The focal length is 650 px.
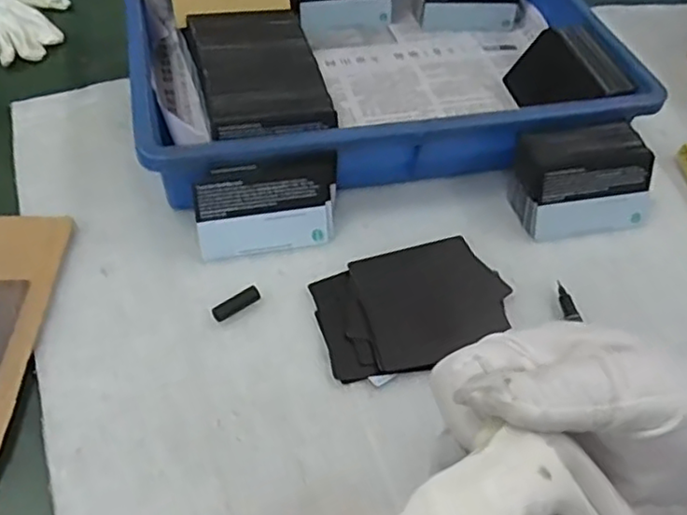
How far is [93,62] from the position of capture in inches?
21.56

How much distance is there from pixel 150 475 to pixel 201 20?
1.126 ft

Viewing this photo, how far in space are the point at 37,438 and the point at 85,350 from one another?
5.5 centimetres

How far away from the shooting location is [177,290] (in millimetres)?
408

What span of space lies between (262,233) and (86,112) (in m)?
0.187

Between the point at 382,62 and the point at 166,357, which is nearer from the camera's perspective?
the point at 166,357

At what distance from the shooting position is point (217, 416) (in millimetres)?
357

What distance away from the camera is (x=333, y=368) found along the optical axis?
0.381 m

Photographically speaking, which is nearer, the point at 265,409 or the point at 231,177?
the point at 265,409

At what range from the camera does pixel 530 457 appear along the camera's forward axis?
0.202m

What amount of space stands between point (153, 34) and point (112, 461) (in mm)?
368

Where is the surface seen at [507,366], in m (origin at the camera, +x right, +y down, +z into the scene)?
(0.056, 0.037, 0.225)

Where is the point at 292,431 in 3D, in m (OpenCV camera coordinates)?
(-0.028, 0.096, 0.357)

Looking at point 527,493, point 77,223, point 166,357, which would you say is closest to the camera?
point 527,493

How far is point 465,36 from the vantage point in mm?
602

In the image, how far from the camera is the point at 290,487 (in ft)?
1.106

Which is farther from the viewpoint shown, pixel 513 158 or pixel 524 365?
pixel 513 158

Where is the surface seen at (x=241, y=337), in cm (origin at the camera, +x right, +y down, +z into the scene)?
(-6.2, 4.8, 39.1)

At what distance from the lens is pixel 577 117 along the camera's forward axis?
1.492 ft

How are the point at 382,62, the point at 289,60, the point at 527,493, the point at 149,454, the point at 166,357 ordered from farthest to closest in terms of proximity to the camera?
the point at 382,62 > the point at 289,60 > the point at 166,357 > the point at 149,454 > the point at 527,493

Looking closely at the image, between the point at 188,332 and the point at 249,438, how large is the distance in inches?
3.06

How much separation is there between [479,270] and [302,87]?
179 millimetres

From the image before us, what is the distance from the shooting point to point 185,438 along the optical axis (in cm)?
34.7
